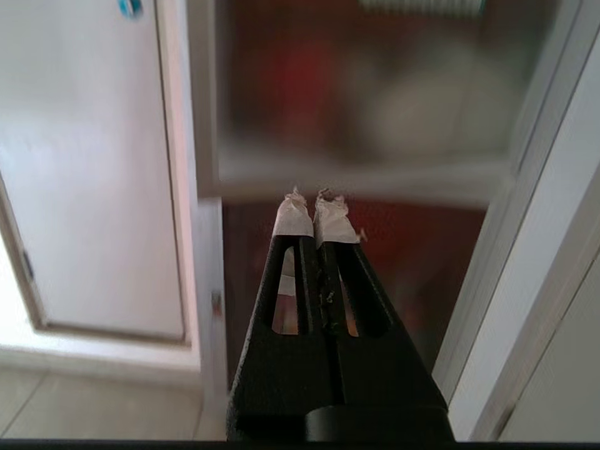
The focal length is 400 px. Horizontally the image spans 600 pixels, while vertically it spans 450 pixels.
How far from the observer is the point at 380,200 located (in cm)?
85.1

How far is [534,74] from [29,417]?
168.7 cm

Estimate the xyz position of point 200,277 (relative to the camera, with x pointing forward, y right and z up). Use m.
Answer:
(0.977, -0.243, -0.127)

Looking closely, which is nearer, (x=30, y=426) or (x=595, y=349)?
(x=595, y=349)

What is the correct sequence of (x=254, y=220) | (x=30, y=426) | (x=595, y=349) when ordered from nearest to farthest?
(x=595, y=349) < (x=254, y=220) < (x=30, y=426)

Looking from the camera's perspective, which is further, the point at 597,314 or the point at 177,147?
the point at 177,147

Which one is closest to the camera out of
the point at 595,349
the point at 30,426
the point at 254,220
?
the point at 595,349

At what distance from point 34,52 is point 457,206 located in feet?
3.461

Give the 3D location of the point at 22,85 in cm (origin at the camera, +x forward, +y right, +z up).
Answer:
(98.9, -71.2, 35.8)

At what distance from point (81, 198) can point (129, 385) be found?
72.6 centimetres

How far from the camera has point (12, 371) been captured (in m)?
1.430

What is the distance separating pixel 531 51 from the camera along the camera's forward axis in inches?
26.57

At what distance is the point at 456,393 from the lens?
1091mm

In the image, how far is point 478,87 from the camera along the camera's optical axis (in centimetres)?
73.9

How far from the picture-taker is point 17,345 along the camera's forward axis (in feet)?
4.649

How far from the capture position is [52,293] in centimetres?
132.6

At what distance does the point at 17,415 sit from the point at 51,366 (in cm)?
18.9

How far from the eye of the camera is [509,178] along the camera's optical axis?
0.798 metres

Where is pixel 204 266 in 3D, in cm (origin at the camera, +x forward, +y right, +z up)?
(96.2, -23.0, -10.0)

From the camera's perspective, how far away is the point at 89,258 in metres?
1.243

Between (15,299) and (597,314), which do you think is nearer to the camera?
(597,314)

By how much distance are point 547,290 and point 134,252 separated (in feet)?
3.505

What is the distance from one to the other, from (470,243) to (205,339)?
70.5 cm
